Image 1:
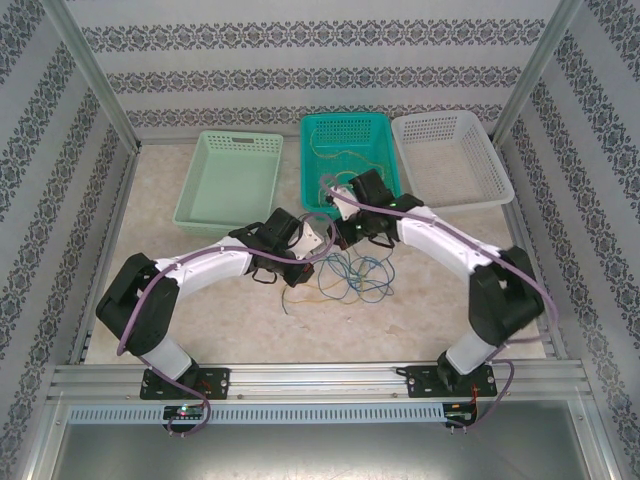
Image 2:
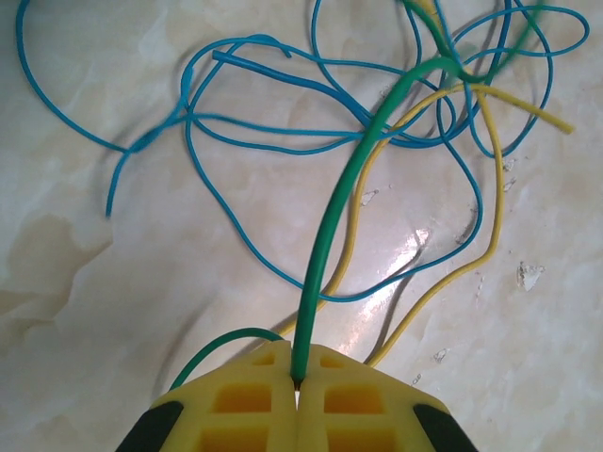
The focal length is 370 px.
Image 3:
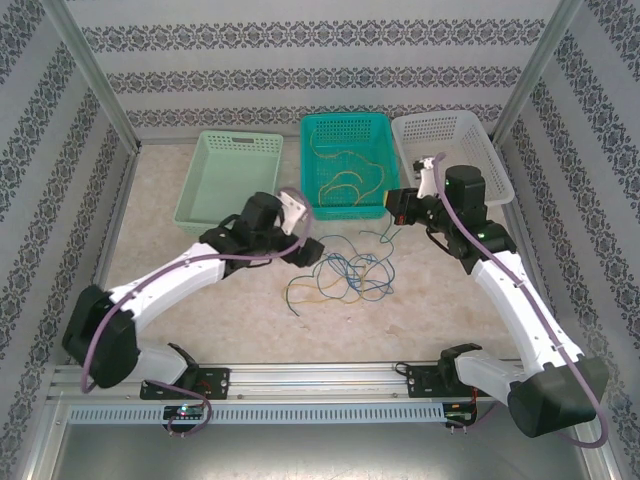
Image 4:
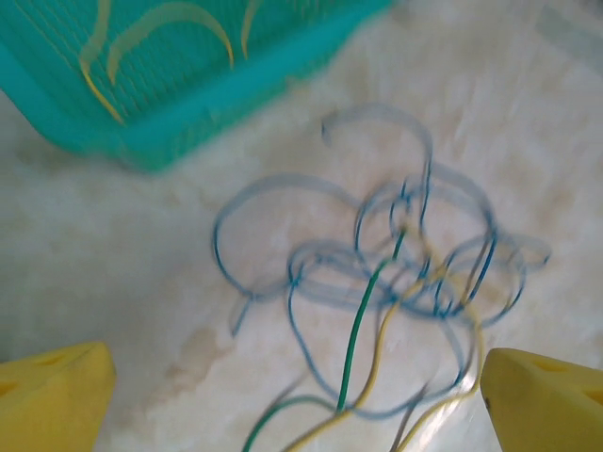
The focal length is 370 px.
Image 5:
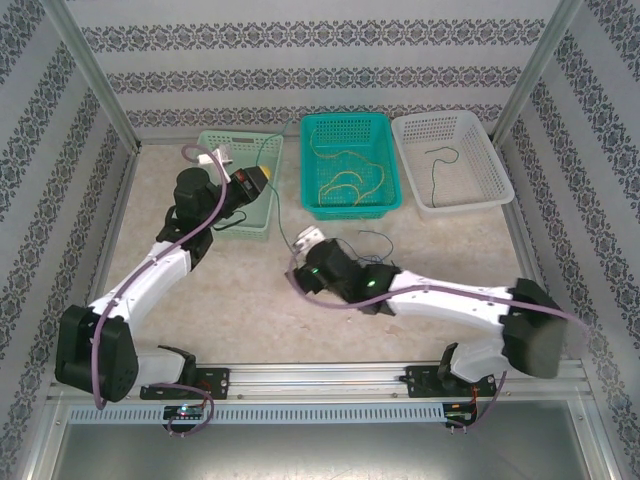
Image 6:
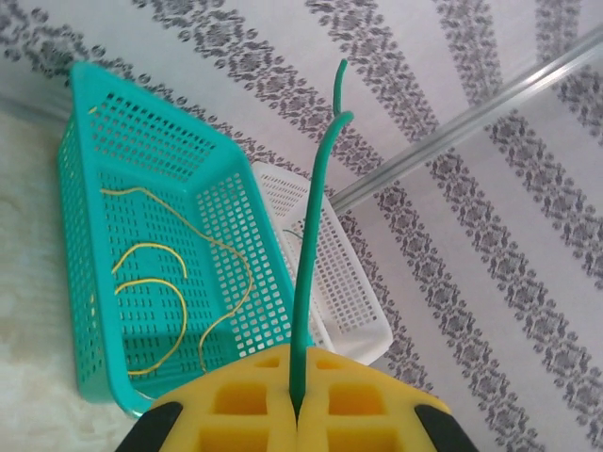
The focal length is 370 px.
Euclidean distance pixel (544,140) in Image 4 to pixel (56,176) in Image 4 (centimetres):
41
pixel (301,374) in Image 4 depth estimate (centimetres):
24
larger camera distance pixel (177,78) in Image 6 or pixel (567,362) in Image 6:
pixel (567,362) in Image 6
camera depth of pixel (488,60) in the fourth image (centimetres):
37
